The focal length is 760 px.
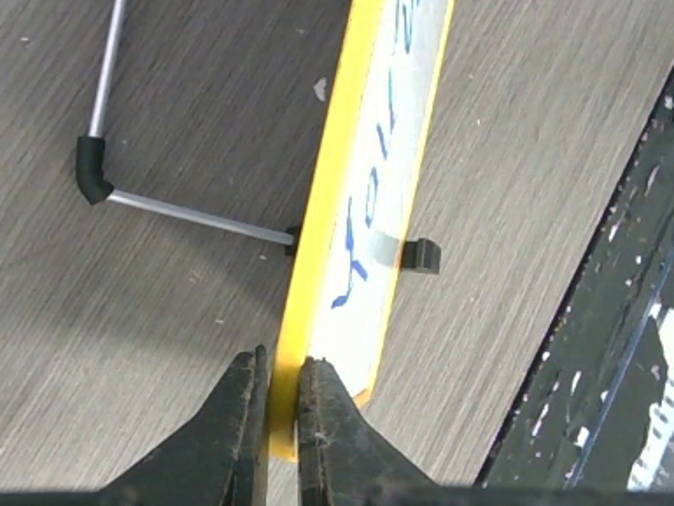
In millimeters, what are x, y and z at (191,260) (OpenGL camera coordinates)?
(-62, -3, -320)

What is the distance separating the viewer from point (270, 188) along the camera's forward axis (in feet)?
1.11

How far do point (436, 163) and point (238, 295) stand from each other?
0.13 metres

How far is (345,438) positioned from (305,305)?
44 millimetres

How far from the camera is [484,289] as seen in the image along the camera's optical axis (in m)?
0.41

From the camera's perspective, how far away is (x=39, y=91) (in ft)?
0.94

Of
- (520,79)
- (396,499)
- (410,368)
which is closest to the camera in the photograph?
(396,499)

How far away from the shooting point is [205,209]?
32.3 centimetres

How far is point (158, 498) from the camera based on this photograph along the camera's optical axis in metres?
0.08

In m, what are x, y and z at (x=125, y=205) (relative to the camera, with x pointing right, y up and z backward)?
(-0.086, 0.019, -0.304)

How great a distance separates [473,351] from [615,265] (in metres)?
0.12

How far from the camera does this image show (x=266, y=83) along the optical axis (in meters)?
0.34

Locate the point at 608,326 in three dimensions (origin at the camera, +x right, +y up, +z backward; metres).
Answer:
(0.161, -0.044, -0.461)

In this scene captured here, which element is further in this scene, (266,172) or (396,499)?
(266,172)

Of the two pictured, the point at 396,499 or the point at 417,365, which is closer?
the point at 396,499

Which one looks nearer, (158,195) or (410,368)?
(158,195)

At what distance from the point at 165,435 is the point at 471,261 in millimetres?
184

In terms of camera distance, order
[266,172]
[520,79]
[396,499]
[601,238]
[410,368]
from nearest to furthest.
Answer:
[396,499] < [266,172] < [410,368] < [520,79] < [601,238]

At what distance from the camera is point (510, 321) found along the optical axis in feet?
1.38

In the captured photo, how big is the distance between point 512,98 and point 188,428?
354 millimetres

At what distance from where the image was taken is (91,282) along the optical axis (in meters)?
0.30

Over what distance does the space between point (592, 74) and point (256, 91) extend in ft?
0.72

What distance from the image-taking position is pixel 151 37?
12.21 inches
